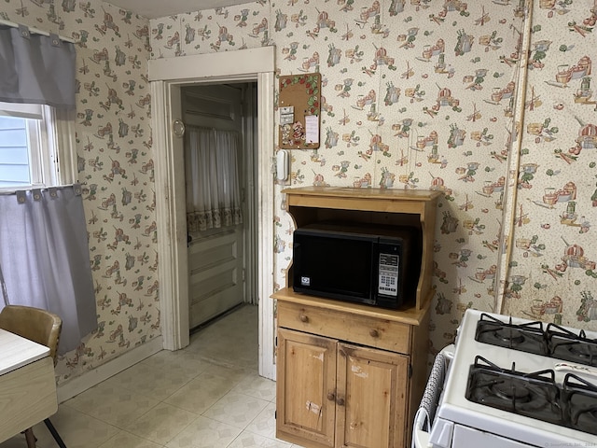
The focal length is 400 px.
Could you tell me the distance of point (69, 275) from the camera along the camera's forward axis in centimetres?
231

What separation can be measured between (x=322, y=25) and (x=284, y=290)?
1495 millimetres

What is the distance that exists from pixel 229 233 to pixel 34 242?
185cm

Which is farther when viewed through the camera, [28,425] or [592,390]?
[28,425]

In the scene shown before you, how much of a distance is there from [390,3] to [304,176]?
3.38ft

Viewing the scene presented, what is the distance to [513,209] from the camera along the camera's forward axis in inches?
69.6

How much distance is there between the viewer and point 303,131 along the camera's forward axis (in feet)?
7.87

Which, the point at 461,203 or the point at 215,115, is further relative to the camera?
the point at 215,115

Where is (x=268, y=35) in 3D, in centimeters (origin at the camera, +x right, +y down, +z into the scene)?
(-18, -114, 244)

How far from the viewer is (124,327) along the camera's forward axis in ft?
9.27

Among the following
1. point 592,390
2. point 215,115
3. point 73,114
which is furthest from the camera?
point 215,115

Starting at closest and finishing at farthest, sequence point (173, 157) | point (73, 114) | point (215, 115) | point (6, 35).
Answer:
point (6, 35), point (73, 114), point (173, 157), point (215, 115)

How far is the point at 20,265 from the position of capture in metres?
2.11

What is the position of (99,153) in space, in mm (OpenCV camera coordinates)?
(-1254, -443, 2539)

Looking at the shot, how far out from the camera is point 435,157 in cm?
209

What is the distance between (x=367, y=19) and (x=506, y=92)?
818 mm

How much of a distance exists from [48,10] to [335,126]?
1691mm

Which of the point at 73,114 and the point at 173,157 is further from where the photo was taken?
the point at 173,157

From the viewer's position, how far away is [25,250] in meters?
2.11

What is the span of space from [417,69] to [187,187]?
1.98m

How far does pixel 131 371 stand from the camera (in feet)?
9.29

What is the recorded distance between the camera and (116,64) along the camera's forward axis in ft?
8.55

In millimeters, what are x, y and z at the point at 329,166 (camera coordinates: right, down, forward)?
(183, -336, 2365)
